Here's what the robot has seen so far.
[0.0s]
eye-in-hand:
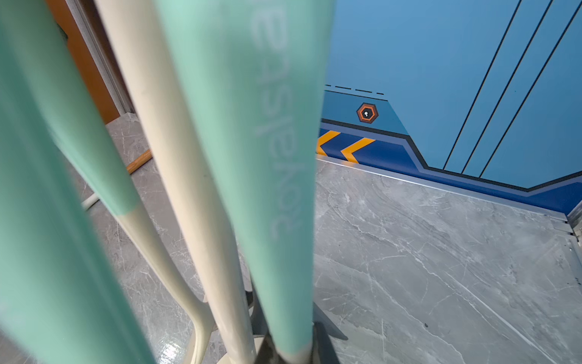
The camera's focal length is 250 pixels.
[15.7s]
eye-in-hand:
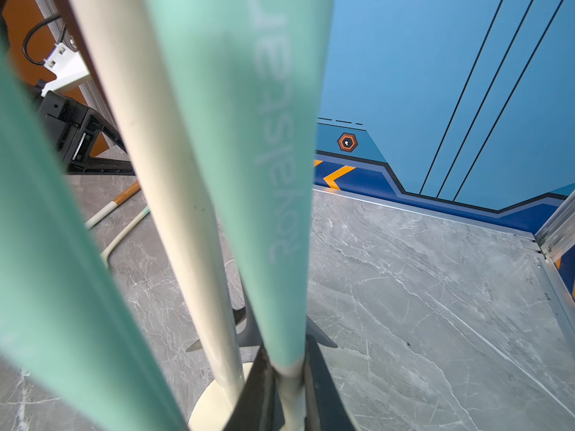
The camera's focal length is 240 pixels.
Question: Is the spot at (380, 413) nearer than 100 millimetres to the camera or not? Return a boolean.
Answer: false

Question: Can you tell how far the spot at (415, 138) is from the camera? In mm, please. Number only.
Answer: 508

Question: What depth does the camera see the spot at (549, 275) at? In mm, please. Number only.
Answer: 446

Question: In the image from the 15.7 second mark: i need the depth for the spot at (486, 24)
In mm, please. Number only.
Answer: 372

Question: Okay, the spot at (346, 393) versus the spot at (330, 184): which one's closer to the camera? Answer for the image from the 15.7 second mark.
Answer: spot at (346, 393)

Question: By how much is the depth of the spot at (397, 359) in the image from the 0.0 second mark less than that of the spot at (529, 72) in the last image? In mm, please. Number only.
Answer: 69

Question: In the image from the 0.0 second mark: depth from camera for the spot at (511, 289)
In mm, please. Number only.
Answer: 385

